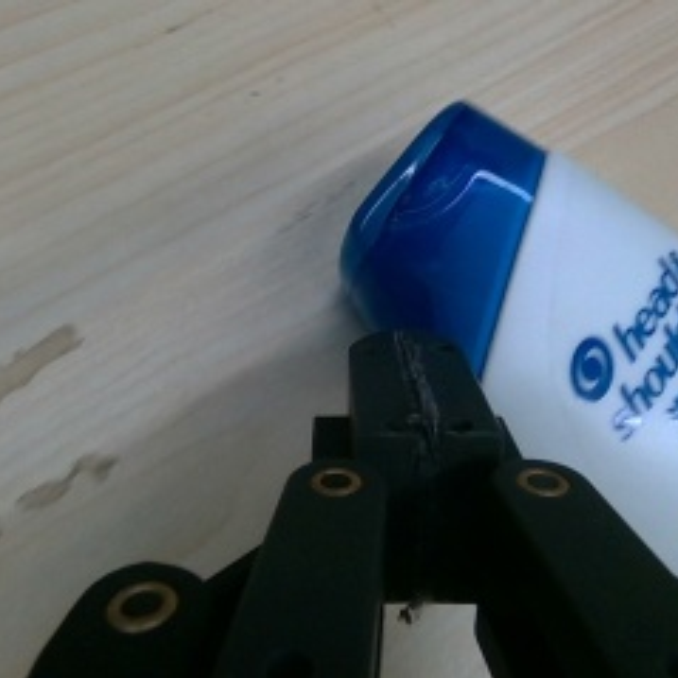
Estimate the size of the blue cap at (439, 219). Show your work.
Actual span ≈ 3.7 cm
Endpoints: (407, 325), (473, 108)
Span in pixels = √((473 - 407)² + (325 - 108)²) = 227 px
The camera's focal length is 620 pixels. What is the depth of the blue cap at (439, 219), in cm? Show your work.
Depth = focal length · actual span / span in pixels = 620 · 3.7 / 227 = 10.1 cm
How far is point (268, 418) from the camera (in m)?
0.126
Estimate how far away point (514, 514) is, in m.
0.066
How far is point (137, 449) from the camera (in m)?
0.122
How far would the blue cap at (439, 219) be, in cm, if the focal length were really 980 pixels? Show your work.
Depth = focal length · actual span / span in pixels = 980 · 3.7 / 227 = 16.0 cm
